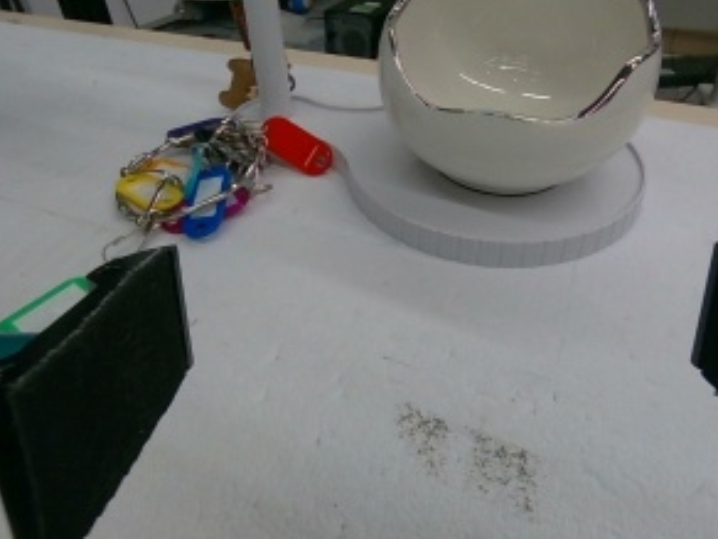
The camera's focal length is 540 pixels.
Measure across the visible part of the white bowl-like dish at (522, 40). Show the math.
Physical size ~ 12.2 cm
Opposite edges: (382, 71), (657, 71)
Apparent size = 657 - 382 = 275 px
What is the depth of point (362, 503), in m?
0.169
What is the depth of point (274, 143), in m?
0.317
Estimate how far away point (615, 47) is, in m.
0.269
